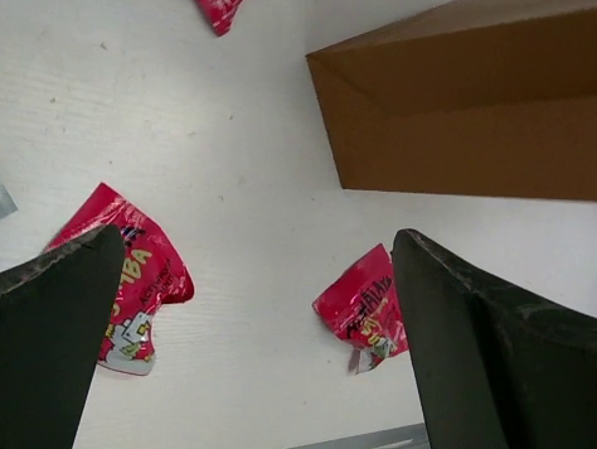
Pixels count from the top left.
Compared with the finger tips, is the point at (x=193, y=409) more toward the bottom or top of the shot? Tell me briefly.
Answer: The point at (x=193, y=409) is nearer the bottom of the shot than the finger tips.
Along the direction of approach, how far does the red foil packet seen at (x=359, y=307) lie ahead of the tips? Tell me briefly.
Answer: Close to 9.6 cm.
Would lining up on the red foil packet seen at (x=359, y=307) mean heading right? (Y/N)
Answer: Y
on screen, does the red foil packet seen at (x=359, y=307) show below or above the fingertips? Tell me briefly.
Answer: In the photo, the red foil packet seen at (x=359, y=307) is below the fingertips.
